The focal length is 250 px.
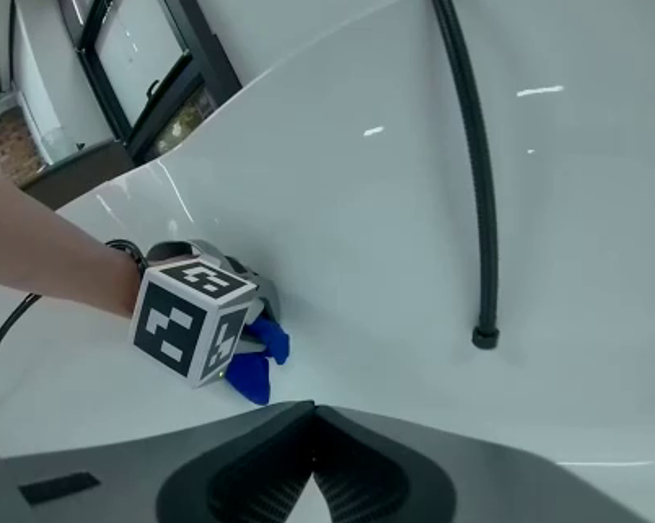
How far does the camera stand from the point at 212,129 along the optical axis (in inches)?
10.63

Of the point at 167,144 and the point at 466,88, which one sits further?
the point at 167,144

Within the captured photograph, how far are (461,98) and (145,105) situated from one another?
149.2 cm

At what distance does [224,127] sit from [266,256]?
16.4 centimetres

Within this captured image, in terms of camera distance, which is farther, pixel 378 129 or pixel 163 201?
pixel 163 201

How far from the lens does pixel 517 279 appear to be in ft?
0.57

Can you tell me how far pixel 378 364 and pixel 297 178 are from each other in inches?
8.91

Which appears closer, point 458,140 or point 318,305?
point 458,140

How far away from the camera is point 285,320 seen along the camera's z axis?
32.2 centimetres

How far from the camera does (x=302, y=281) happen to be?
28.7cm

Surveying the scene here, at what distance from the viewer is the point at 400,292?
0.762ft

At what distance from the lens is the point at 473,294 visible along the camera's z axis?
0.20m

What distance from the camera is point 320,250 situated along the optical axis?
261mm

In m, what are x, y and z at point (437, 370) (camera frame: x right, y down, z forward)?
(0.119, 0.115, 0.236)

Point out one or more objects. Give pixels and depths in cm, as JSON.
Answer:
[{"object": "blue cloth", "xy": [259, 355], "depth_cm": 30.1}]

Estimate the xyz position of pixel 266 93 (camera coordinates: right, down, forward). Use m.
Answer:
(-0.059, -0.170, 0.220)

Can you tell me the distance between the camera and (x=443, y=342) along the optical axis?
22.4 centimetres

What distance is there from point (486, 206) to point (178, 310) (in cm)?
21.2
